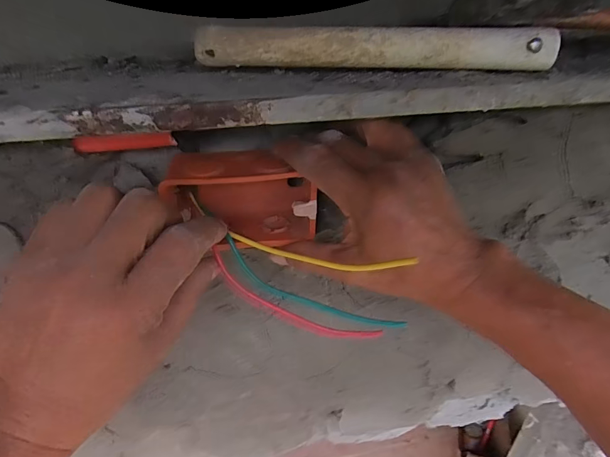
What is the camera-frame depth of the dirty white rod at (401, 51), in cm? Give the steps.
Edge pixels: (194, 47), (559, 49)
True size across the view ~ 23.5 cm
Size in pixels = sqrt((559 - 194)**2 + (49 - 47)**2) = 365 px
Focal length ~ 390 px
Distance = focal length * true size / size in pixels = 390 * 23.5 / 365 = 25.1 cm
